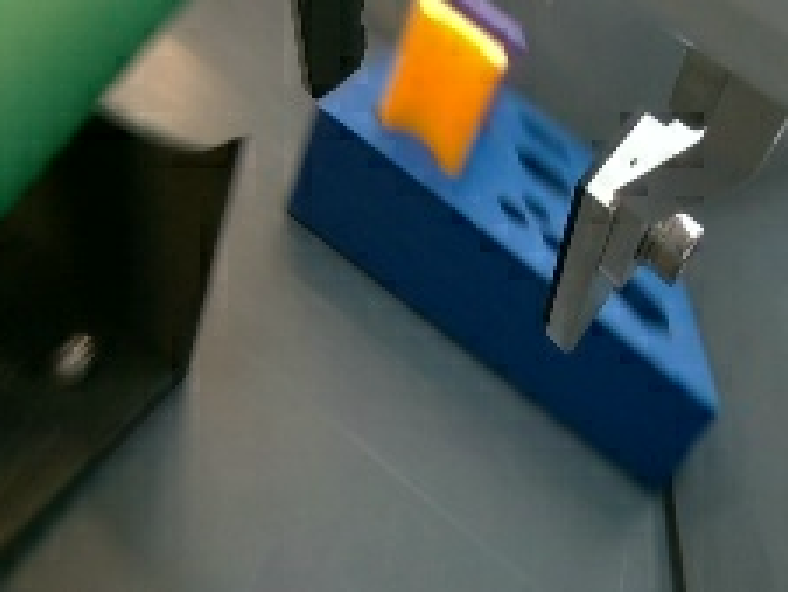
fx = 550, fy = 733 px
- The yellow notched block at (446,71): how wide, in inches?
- Something like 2.0 inches.
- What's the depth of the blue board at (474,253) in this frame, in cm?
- It's about 27.3 centimeters away.
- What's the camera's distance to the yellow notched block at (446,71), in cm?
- Estimated at 28.2 centimeters.
